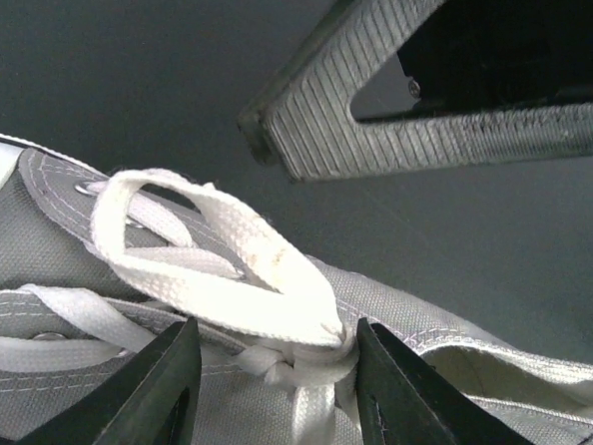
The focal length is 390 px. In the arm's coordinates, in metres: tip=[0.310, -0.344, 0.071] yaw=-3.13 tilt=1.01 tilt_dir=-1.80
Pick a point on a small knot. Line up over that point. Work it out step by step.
Small knot: at (294, 370)
Going straight down, the gripper lands at: (276, 343)
Gap right in the picture: about 0.003 m
Gap up in the picture: about -0.007 m
Picture right, in the arm's axes = (cos(yaw), sin(yaw)) = (cos(-3.13), sin(-3.13)) = (-1.000, -0.012)
Picture up, in the arm's axes = (-sin(yaw), cos(yaw)) = (0.012, -1.000)
Move = gap right * picture right + gap up * picture up = 0.003 * (-1.000, -0.012) + (-0.007) * (0.012, -1.000) = (-0.003, 0.007) m
Goal = tip + move = (0.310, -0.344) + (-0.003, 0.007) = (0.307, -0.337) m
Length of the move = sqrt((-0.003)^2 + 0.007^2) = 0.008 m
Lined up before moving (within 0.02 m)? 0.008 < 0.02, so yes
